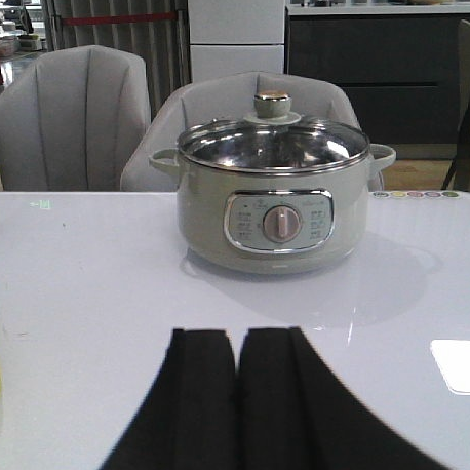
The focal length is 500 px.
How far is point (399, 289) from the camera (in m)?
0.583
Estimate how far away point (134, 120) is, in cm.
135.8
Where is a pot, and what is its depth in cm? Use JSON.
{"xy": [272, 189], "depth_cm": 53.5}
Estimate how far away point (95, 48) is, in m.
1.491
